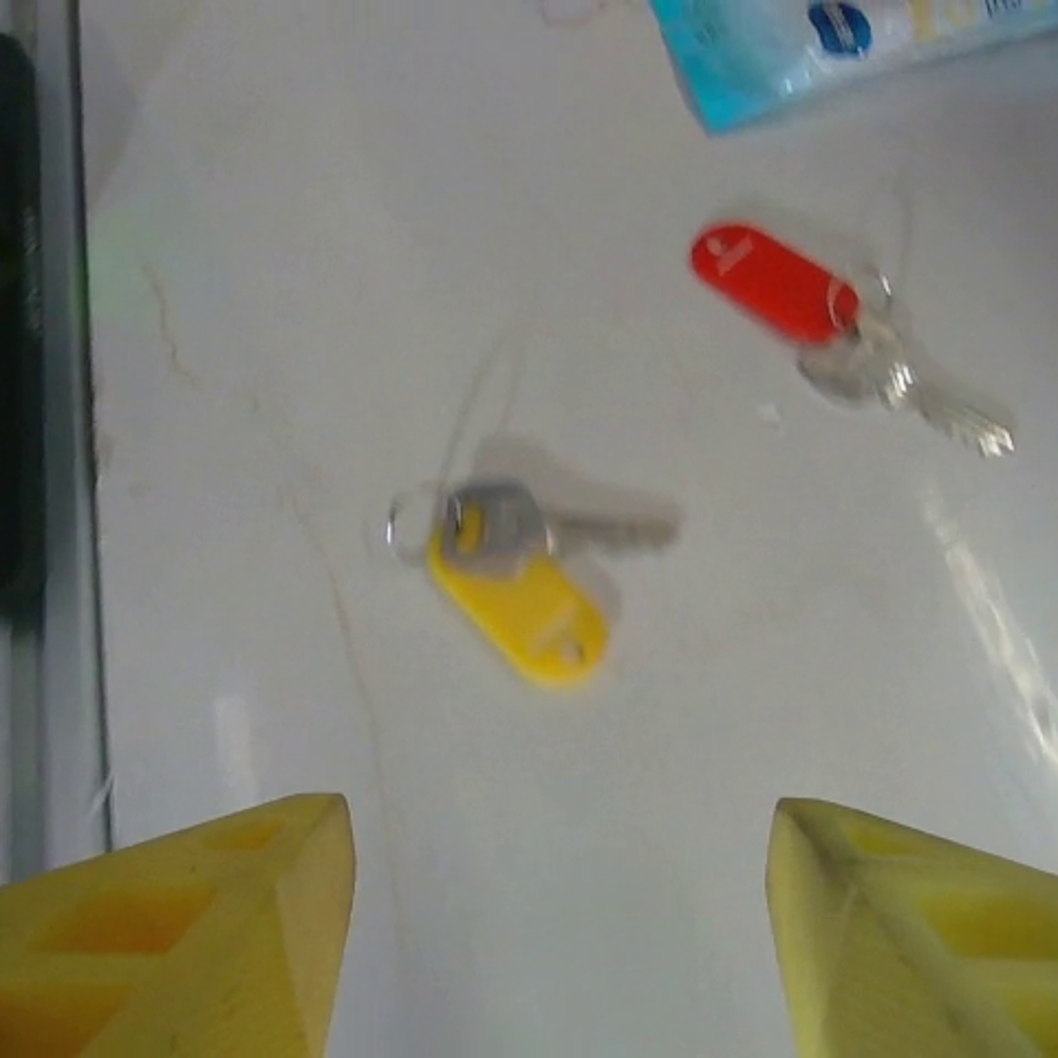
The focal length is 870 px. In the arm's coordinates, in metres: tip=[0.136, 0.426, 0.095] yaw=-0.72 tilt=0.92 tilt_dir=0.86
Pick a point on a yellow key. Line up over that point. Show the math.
Yellow key: pixel (519, 583)
Where the gripper would land: (563, 888)
Error right in the picture ≈ -0.009 m
Error up in the picture ≈ 0.062 m
Picture right, in the arm's axes = (cos(yaw), sin(yaw)) = (cos(-0.72), sin(-0.72)) = (0.752, -0.659)
Picture up, in the arm's axes = (-sin(yaw), cos(yaw)) = (0.659, 0.752)
Move = error right × picture right + error up × picture up = -0.009 × (0.752, -0.659) + 0.062 × (0.659, 0.752) = (0.034, 0.053) m
Target = tip + move = (0.136, 0.426) + (0.034, 0.053) = (0.170, 0.479) m
Distance to move = √(0.034² + 0.053²) = 0.063 m
Already lined up (within 0.02 m)? 0.063 ≥ 0.02, so no
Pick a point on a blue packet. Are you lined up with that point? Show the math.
Blue packet: pixel (887, 40)
Where the gripper would land: (563, 888)
Error right in the picture ≈ 0.095 m
Error up in the picture ≈ 0.228 m
Picture right, in the arm's axes = (cos(yaw), sin(yaw)) = (cos(-0.72), sin(-0.72)) = (0.752, -0.659)
Picture up, in the arm's axes = (-sin(yaw), cos(yaw)) = (0.659, 0.752)
Move = error right × picture right + error up × picture up = 0.095 × (0.752, -0.659) + 0.228 × (0.659, 0.752) = (0.222, 0.109) m
Target = tip + move = (0.136, 0.426) + (0.222, 0.109) = (0.358, 0.535) m
Distance to move = √(0.222² + 0.109²) = 0.247 m
Lined up (within 0.02 m)? 0.247 ≥ 0.02, so no
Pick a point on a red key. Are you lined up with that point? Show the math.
Red key: pixel (787, 287)
Where the gripper would land: (563, 888)
Error right in the picture ≈ 0.058 m
Error up in the picture ≈ 0.144 m
Picture right, in the arm's axes = (cos(yaw), sin(yaw)) = (cos(-0.72), sin(-0.72)) = (0.752, -0.659)
Picture up, in the arm's axes = (-sin(yaw), cos(yaw)) = (0.659, 0.752)
Move = error right × picture right + error up × picture up = 0.058 × (0.752, -0.659) + 0.144 × (0.659, 0.752) = (0.139, 0.070) m
Target = tip + move = (0.136, 0.426) + (0.139, 0.070) = (0.275, 0.496) m
Distance to move = √(0.139² + 0.070²) = 0.156 m
Lined up (within 0.02 m)? 0.156 ≥ 0.02, so no
